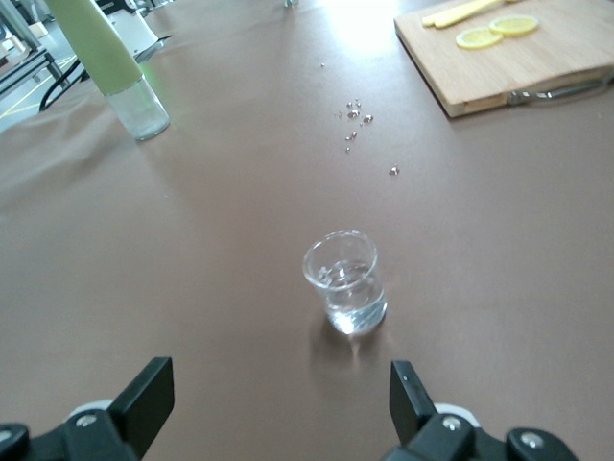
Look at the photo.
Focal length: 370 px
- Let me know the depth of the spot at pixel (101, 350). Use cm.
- 32.4 cm
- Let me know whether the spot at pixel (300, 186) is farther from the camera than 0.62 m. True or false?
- false
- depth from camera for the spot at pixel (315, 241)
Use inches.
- 13.5 in
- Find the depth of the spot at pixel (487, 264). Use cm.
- 27.5 cm
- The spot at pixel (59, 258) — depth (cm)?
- 44.2 cm
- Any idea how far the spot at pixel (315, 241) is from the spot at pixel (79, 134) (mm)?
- 629 mm
